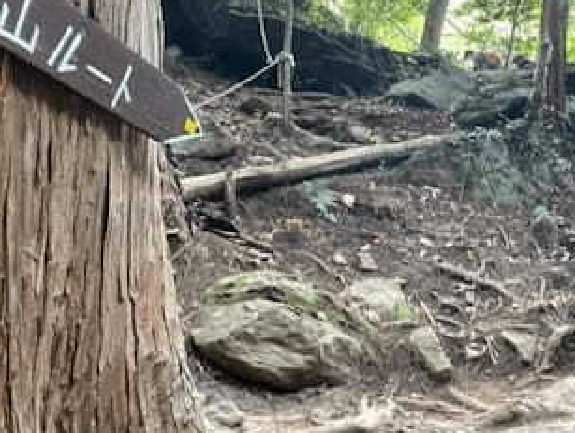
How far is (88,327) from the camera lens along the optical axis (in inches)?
59.0

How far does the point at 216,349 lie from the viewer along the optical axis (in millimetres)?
3993

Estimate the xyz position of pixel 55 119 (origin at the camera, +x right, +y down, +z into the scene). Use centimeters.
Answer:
(-46, -19, 138)

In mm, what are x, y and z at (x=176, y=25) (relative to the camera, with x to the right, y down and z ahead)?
(-1757, -3075, 10916)

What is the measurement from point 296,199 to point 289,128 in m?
1.71

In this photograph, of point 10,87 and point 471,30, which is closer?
point 10,87

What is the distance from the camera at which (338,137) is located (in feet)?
27.6

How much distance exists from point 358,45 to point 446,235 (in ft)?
18.6

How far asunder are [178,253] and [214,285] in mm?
663

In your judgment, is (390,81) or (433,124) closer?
(433,124)

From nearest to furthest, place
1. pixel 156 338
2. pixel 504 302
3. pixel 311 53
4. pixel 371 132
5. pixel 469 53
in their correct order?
pixel 156 338 → pixel 504 302 → pixel 371 132 → pixel 311 53 → pixel 469 53

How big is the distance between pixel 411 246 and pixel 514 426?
122 inches

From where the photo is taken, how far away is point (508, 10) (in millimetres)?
13310

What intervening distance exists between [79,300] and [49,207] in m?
0.22

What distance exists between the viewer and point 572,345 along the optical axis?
4.65 m

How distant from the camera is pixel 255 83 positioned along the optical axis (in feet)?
34.4

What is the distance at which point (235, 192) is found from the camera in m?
6.20

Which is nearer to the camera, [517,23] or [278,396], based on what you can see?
[278,396]

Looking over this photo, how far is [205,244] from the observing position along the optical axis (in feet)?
18.1

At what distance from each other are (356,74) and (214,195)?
18.3 ft

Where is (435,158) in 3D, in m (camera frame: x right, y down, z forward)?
(1.80, -0.70, 7.88)

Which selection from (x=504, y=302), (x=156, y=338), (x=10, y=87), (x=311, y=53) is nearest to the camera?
(x=10, y=87)

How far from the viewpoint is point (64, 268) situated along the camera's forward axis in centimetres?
144
